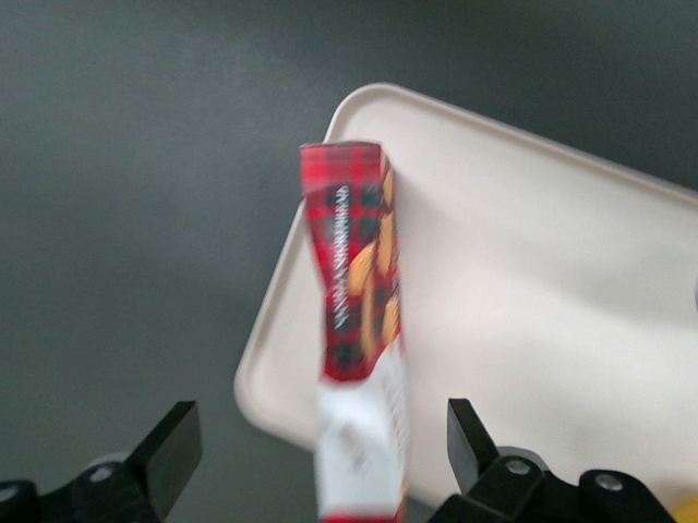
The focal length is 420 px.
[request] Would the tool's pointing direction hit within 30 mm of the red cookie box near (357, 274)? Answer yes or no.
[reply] No
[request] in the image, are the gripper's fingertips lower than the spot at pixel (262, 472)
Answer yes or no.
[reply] No
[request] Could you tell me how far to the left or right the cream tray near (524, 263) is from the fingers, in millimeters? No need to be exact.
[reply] 135 mm right
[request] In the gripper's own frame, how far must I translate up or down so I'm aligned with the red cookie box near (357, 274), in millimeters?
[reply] 42 mm up
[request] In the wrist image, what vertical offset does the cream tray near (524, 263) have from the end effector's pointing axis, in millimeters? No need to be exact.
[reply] 32 mm up
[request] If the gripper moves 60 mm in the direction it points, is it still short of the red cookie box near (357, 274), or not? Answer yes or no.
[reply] No
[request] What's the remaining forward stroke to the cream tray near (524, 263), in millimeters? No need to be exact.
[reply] Around 143 mm
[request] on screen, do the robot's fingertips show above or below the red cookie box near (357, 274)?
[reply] Below
